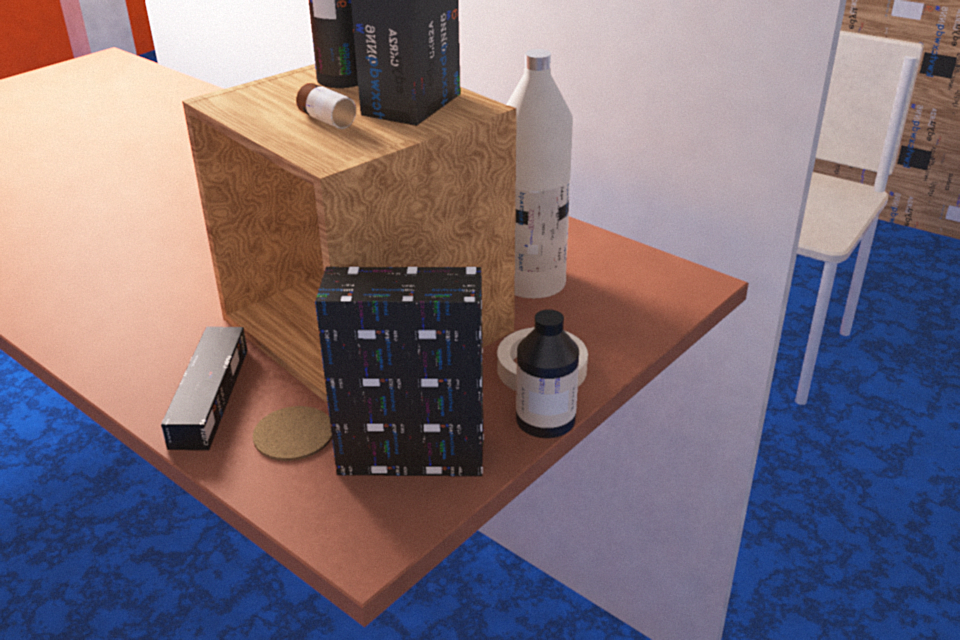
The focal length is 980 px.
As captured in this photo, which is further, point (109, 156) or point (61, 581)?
point (61, 581)

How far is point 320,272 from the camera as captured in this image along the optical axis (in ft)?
4.275

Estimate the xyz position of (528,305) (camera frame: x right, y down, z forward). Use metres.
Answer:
(0.063, -0.019, 1.261)

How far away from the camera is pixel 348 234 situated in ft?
3.162

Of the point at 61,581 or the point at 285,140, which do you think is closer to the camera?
the point at 285,140

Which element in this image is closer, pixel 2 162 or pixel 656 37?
pixel 656 37

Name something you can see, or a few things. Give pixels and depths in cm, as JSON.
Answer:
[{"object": "box", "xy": [403, 369], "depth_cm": 92.2}, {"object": "bottle", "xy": [547, 378], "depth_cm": 100.0}]

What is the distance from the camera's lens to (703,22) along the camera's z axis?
129.8 centimetres

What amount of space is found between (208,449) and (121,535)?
1334mm

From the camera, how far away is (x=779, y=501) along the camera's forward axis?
2.275 metres

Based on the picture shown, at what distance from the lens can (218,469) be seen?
1.010m

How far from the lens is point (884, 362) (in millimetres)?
2721

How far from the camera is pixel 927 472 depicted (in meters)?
2.351

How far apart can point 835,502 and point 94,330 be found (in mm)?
1726

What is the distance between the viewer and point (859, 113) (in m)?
2.519

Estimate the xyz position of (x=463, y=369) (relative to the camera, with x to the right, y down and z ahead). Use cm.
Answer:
(-1.6, 4.7, 92.0)

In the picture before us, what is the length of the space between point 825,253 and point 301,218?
1504mm

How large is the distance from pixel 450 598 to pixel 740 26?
1305 millimetres
